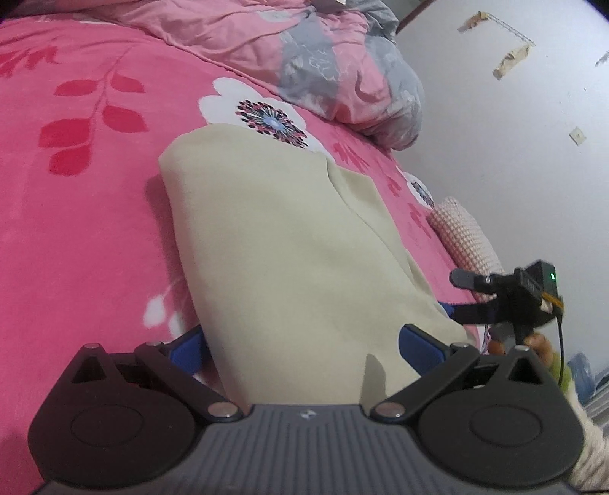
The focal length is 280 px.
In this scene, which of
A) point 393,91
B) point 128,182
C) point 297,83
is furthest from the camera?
point 393,91

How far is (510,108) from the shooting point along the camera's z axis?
115.2 cm

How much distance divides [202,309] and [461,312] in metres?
0.323

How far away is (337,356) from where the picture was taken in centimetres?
13.8

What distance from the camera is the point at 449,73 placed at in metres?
1.376

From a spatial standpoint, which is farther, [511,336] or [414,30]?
[414,30]

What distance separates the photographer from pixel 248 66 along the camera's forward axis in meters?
0.437

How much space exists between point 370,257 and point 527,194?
1.529m

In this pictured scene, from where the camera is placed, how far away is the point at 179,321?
13.7 centimetres

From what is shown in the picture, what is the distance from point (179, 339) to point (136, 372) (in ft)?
0.105

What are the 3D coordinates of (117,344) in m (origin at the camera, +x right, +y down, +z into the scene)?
(-0.089, 0.039, 0.107)

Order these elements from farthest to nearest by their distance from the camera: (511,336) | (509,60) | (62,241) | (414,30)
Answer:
(414,30) → (509,60) → (511,336) → (62,241)

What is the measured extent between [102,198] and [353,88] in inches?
24.03

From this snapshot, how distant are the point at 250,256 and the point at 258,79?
18.85 inches

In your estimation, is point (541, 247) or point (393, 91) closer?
point (393, 91)

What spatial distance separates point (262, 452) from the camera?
0.046 metres

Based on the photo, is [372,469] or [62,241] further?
[62,241]

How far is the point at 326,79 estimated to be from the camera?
1.674 ft

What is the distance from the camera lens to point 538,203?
111.3 centimetres

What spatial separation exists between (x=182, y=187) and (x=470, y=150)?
1.698 m

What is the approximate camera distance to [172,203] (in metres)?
0.152

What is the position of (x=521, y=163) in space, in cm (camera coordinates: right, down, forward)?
(118.4, -53.5, 116.2)

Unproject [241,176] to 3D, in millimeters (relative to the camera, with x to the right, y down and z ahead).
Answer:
(-38, -50, 160)
